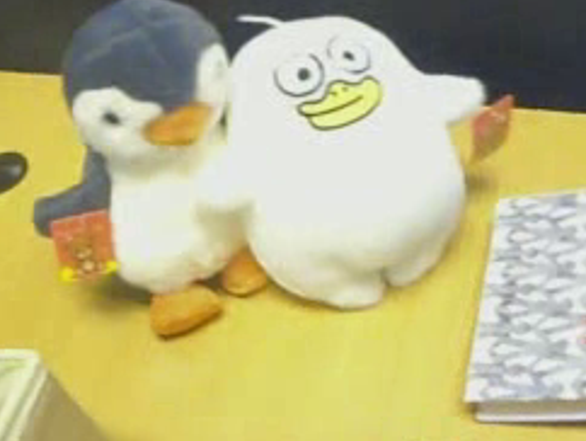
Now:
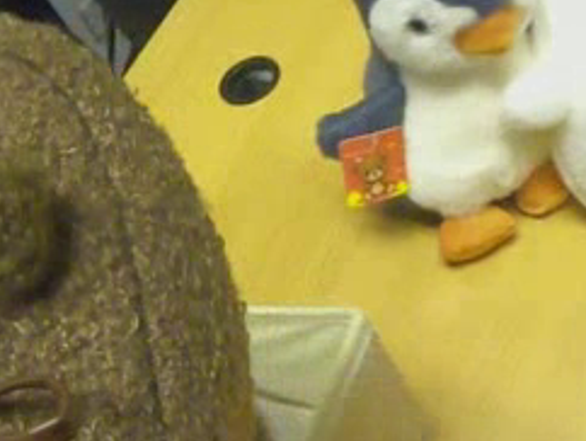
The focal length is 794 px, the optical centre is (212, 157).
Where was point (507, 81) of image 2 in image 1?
[195, 169]
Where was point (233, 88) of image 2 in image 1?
out of view
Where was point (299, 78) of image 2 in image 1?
[42, 172]
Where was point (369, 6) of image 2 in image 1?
[73, 100]
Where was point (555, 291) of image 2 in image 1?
[258, 361]
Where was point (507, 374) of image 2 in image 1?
[206, 434]
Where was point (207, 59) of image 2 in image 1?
out of view
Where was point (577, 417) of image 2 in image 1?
out of view
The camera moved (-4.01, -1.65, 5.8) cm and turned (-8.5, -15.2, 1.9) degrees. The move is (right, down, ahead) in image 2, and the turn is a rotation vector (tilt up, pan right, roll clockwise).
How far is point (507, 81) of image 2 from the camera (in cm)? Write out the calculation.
Match in image 1: (195, 169)
Lens distortion: too large to triangulate
Depth ≈ 38.3 cm
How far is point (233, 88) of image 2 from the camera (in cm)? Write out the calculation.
Match in image 1: out of view, so can't triangulate
Depth ≈ 67.2 cm
